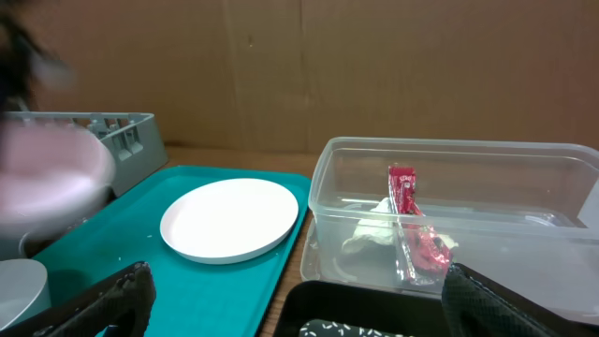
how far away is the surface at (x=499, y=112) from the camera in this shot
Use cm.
51.6 centimetres
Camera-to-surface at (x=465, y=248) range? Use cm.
26.2 centimetres
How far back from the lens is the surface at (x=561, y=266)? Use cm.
25.0 centimetres
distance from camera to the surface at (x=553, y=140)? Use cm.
51.3 centimetres
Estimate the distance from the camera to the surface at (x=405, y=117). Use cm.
56.1 centimetres
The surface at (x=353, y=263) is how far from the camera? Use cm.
32.9 centimetres
